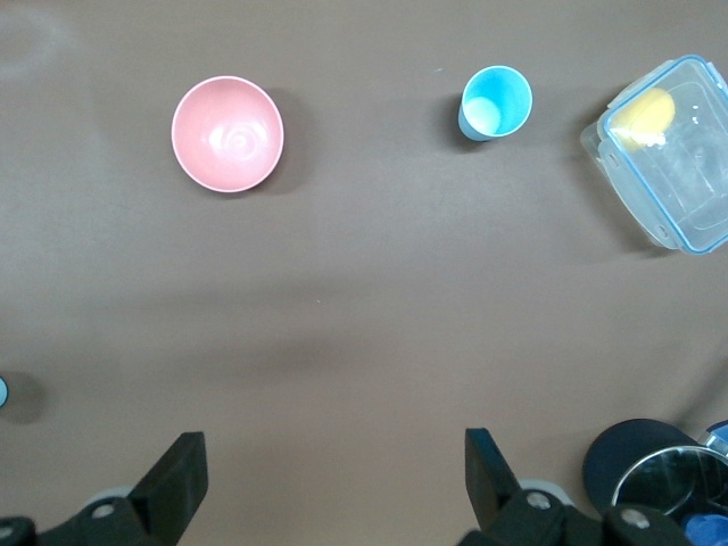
Q: Calculate the distance from pixel x=505, y=262 to pixel x=114, y=152. (Unit: cm) Digits only.
A: 53.6
Q: Which of pixel x=114, y=152 and pixel x=656, y=528 is the camera farther from?
A: pixel x=114, y=152
Q: Is it the case that pixel x=81, y=449 is closer to the camera than pixel x=598, y=133? Reply YES or NO.
A: NO.
Q: What distance separates pixel x=11, y=329 from the camera? (Unit: cm) Digits only.
A: 60.6
Q: What is the true 3D distance from pixel x=233, y=340 to pixel x=81, y=449? (Unit: cm) Digits only.
A: 27.8
Q: Give me the range from the camera to pixel x=505, y=262. (Unit: cm) Digits only.
A: 57.8
Q: From this vantage point, how far off is pixel x=233, y=340? (Unit: cm) Digits only.
A: 59.9
